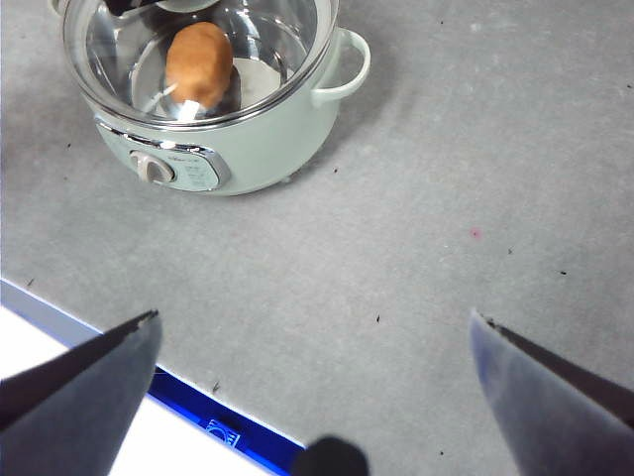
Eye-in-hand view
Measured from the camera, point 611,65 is 520 millimetres away.
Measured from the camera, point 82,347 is 101 millimetres away.
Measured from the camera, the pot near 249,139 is 376 millimetres away.
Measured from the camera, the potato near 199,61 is 406 millimetres away.
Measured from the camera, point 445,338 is 421 millimetres away.
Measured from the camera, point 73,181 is 488 millimetres away.
